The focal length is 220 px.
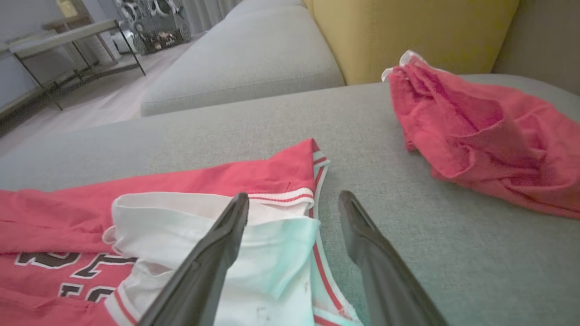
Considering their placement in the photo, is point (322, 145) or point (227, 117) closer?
point (322, 145)

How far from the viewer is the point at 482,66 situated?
1.536ft

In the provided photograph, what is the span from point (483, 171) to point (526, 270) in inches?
2.73

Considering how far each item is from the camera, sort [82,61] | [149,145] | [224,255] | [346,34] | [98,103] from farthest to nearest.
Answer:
[82,61]
[98,103]
[346,34]
[149,145]
[224,255]

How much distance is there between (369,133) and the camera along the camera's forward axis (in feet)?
0.820

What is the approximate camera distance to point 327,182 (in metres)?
0.205

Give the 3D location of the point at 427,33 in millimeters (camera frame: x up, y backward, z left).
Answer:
(287, -420, -265)

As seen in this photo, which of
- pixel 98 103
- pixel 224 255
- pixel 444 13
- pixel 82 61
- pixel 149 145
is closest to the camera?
pixel 224 255

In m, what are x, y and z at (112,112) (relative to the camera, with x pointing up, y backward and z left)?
(0.470, -1.490, 1.214)

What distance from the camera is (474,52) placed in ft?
1.458

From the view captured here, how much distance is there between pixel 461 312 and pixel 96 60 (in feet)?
11.835

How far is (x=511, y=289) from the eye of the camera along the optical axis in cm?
13.2

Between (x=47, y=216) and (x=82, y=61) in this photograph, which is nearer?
(x=47, y=216)

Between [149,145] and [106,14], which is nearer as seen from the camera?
[149,145]

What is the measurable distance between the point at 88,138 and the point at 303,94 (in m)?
0.374

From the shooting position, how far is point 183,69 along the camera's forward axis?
25.14 inches

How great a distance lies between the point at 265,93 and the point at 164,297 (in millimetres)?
552

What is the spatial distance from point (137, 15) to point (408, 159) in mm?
3878

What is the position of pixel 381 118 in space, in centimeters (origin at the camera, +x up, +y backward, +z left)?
(7.6, -27.0, -11.1)

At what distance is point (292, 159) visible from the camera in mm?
194

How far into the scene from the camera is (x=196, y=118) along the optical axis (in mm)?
350

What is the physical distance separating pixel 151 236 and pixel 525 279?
0.243 m

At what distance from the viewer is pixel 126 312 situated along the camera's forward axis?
0.452 feet
